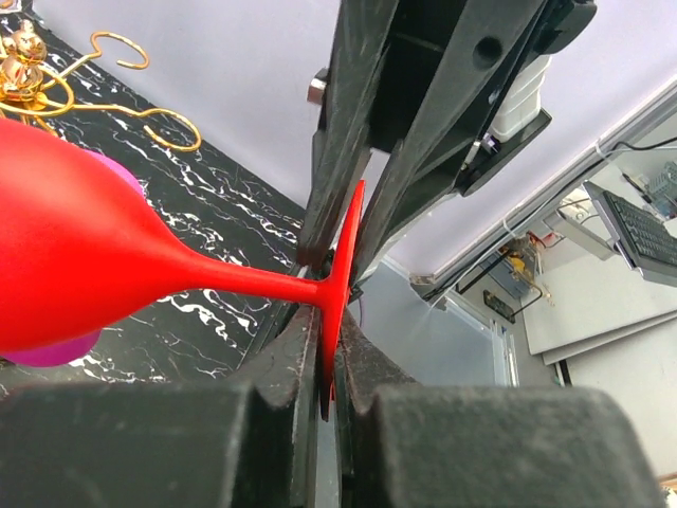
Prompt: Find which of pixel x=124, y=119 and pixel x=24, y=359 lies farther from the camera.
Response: pixel x=124, y=119

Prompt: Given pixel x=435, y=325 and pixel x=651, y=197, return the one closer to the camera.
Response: pixel x=435, y=325

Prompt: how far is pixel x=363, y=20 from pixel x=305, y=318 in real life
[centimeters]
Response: 9.3 cm

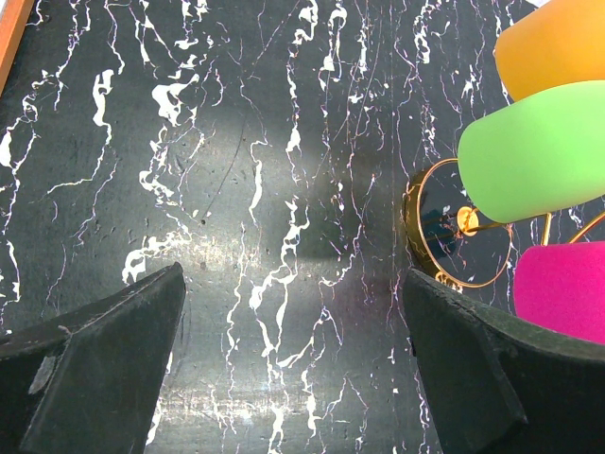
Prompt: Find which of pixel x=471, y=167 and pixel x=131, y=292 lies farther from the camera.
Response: pixel x=471, y=167

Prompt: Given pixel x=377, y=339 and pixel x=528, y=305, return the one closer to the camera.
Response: pixel x=528, y=305

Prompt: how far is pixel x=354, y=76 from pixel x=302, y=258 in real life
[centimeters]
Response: 22.5 cm

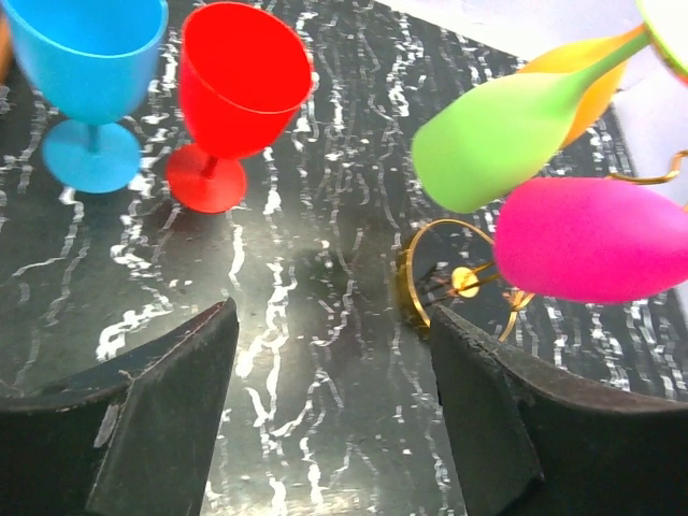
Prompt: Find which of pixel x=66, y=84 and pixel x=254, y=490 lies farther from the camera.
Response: pixel x=254, y=490

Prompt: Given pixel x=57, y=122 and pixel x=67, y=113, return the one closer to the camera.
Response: pixel x=67, y=113

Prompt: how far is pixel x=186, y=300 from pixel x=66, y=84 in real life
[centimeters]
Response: 18.3 cm

